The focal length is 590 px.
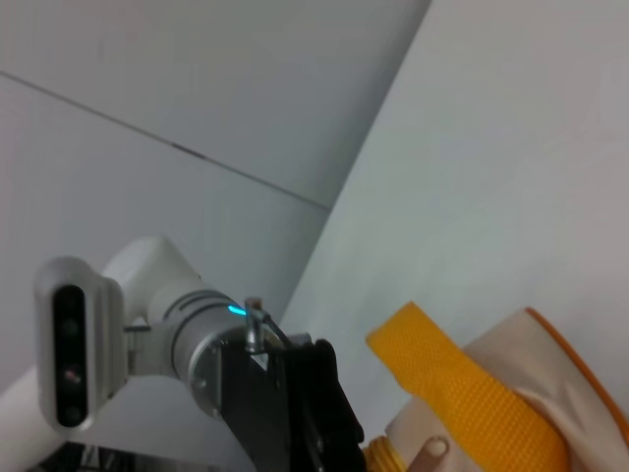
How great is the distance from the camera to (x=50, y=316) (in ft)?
0.99

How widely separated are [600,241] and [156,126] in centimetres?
51.2

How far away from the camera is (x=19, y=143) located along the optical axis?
668mm

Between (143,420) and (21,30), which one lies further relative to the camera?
(143,420)

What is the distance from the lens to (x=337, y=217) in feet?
2.44

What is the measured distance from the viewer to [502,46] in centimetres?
57.5

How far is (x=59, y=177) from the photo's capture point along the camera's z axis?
0.69 metres

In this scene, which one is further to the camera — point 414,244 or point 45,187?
point 45,187

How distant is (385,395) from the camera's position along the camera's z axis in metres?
0.55

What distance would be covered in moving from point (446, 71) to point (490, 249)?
24.1 centimetres

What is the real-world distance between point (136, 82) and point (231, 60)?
0.372 feet

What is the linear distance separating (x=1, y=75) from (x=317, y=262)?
0.41 metres

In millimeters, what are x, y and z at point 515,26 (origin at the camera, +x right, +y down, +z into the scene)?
(184, -200, 569)

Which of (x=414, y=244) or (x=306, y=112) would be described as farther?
(x=306, y=112)

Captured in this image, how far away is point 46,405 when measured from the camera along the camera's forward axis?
308 mm

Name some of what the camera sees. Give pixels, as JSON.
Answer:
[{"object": "handle", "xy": [462, 394]}]

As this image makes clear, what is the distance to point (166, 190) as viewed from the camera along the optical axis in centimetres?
74.4

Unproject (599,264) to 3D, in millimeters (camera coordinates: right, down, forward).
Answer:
(185, 18, 399)
